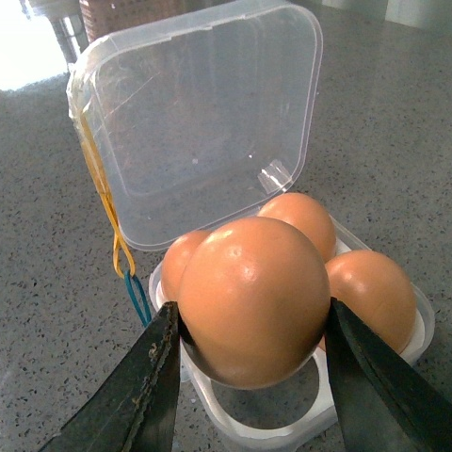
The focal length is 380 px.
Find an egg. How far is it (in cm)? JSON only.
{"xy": [254, 298], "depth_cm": 8.8}
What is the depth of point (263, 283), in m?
0.09
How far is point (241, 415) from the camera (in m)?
0.16
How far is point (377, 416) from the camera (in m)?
0.07
